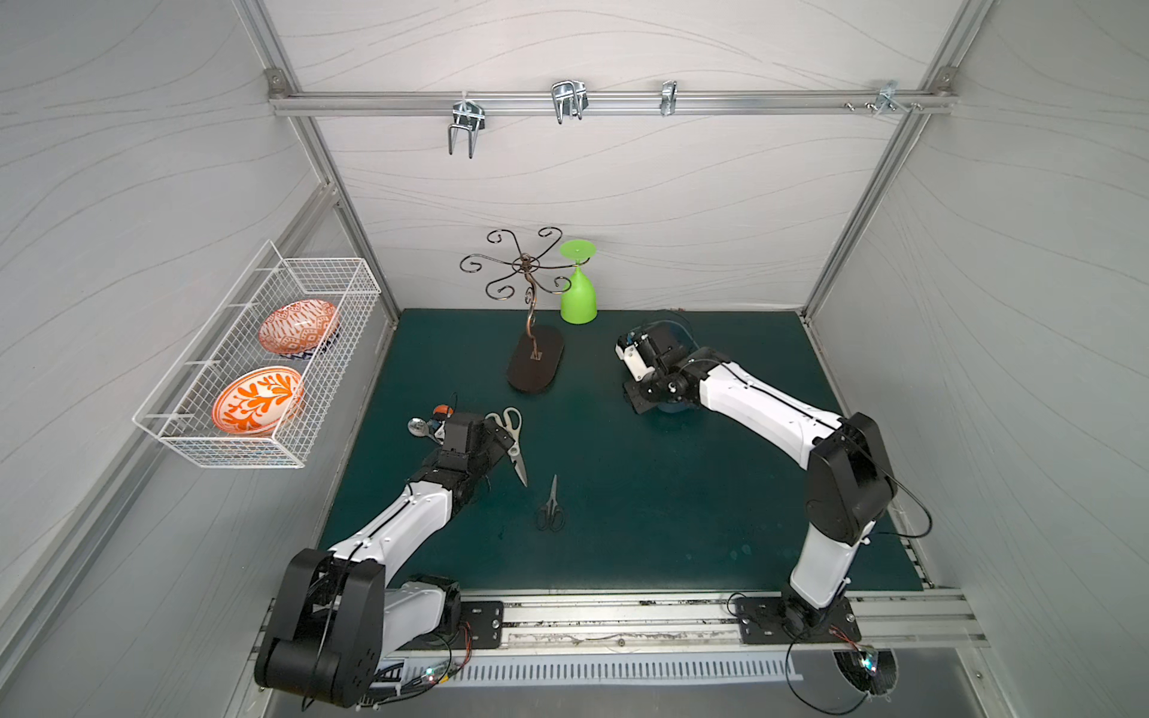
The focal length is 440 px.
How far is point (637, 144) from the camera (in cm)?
91.0
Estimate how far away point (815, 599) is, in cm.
63.2
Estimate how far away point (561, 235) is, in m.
0.931
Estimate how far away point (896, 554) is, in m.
0.837
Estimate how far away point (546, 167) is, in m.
0.950
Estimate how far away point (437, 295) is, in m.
1.208
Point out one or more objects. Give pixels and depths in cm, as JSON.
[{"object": "aluminium base rail", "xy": [535, 623], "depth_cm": 76.4}, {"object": "orange patterned bowl", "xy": [293, 328], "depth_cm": 73.6}, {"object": "white hello kitty spoon", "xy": [419, 428], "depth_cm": 98.2}, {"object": "small black scissors", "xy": [549, 515], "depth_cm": 87.2}, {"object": "copper cup holder stand", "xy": [535, 365], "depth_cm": 110.8}, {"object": "green plastic goblet", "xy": [577, 296], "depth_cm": 94.5}]
